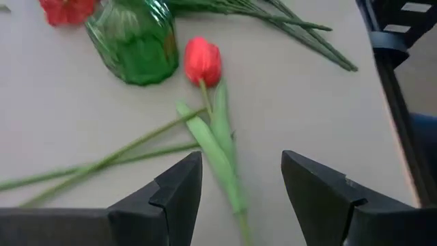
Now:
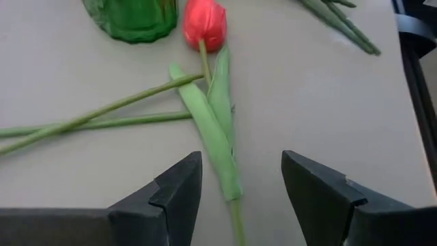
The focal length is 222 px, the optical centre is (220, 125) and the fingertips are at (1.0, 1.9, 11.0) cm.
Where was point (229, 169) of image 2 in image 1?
[234, 186]
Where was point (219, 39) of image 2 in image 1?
[216, 75]
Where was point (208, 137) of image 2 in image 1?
[213, 159]
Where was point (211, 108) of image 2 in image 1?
[214, 136]
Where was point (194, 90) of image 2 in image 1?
[198, 122]
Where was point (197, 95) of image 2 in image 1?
[201, 125]
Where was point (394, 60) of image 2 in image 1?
[370, 74]
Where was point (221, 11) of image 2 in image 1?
[215, 52]
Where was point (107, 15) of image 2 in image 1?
[121, 66]
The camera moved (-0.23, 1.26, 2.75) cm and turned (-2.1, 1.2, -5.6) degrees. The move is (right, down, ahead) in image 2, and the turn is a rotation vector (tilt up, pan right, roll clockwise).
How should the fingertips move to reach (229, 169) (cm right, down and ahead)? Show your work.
Same point in image 1: (234, 186)
Lens distortion: small
Corrected for the turn = (234, 186) rotated by (2.1, -1.2, 5.6) degrees = (224, 178)
Disparity in y = 178 − 169 = 9 px, too small to triangulate
Depth ≈ 12.7 cm
Right of the camera = (x − centre x) × depth / focal length = (229 − 220) × 12.7 / 222 = 0.5 cm
Down from the camera = (y − centre y) × depth / focal length = (169 − 125) × 12.7 / 222 = 2.5 cm
Offset = (right, down, depth) − fingertips = (0.5, 2.5, 12.7) − (1.0, 1.9, 11.0) = (-0.5, 0.6, 1.7) cm
Is that point where the fingertips would close? maybe
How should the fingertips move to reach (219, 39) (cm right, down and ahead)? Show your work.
Same point in image 1: (216, 75)
Lens distortion: small
Corrected for the turn = (216, 75) rotated by (2.1, -1.2, 5.6) degrees = (217, 66)
Disparity in y = 66 − 39 = 27 px
Pixels from centre = 66 − 125 = -59 px
Depth = (focal length × move down − pixels from centre × move ahead) / disparity = (222 × 1.26 − (-59) × 2.75) / 27 = (279.72 − (-162.25)) / 27 = 441.97 / 27 = 16.4 cm
Right of the camera = (x − centre x) × depth / focal length = (219 − 220) × 16.4 / 222 = -0.1 cm
Down from the camera = (y − centre y) × depth / focal length = (39 − 125) × 16.4 / 222 = -6.4 cm
Offset = (right, down, depth) − fingertips = (-0.1, -6.4, 16.4) − (1.0, 1.9, 11.0) = (-1.1, -8.3, 5.4) cm
Is that point where the fingertips would close? no
